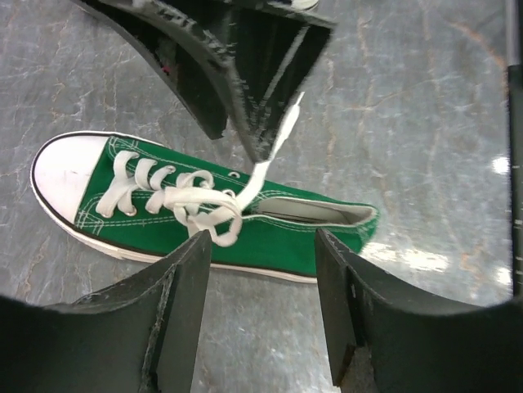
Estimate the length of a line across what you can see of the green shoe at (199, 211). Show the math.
Real size ≈ 24.6 cm
Endpoints: (31, 179), (366, 243)
Size in the image = √((366 - 31)² + (243 - 179)²) = 341 px
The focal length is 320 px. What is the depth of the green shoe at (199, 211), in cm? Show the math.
Depth = focal length · real size / size in the image = 320 · 24.6 / 341 = 23.1 cm
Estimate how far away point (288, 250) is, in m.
0.222
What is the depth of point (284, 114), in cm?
17.4
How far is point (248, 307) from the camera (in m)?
0.248
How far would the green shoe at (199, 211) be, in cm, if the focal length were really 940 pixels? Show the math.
Depth = focal length · real size / size in the image = 940 · 24.6 / 341 = 67.8 cm
